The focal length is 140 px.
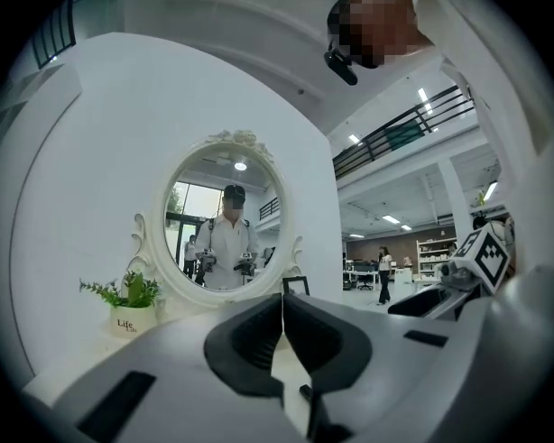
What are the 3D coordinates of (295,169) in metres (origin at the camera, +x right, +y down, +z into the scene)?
(0.101, -0.289, 0.721)

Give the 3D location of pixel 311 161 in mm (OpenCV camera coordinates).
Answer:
(223, -394, 830)

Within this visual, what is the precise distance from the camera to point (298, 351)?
0.240 feet

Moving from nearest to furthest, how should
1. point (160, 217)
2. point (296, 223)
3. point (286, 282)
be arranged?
point (160, 217)
point (286, 282)
point (296, 223)

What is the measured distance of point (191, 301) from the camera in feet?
1.109

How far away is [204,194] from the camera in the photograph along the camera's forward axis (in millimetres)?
480

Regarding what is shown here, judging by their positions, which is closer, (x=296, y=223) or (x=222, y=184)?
(x=222, y=184)

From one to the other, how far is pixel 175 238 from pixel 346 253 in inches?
264.62

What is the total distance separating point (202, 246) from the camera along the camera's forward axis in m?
0.437

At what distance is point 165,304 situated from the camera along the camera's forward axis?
11.97 inches

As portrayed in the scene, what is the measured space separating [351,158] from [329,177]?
288.9cm

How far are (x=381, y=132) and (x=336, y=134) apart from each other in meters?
2.018

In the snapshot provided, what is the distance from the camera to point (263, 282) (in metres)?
0.461

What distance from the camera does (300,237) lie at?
584 mm

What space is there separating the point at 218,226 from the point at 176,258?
184 millimetres

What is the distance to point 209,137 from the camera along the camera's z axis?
18.67 inches

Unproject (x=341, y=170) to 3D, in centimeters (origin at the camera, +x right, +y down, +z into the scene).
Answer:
(165.6, -131.5, 320.9)

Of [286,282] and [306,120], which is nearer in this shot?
[286,282]

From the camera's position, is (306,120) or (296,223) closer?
(296,223)

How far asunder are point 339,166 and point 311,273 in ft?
11.431

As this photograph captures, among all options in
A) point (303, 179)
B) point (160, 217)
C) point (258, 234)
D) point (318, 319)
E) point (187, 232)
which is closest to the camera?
point (318, 319)

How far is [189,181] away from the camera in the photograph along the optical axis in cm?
45.5

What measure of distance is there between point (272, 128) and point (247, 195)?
460mm
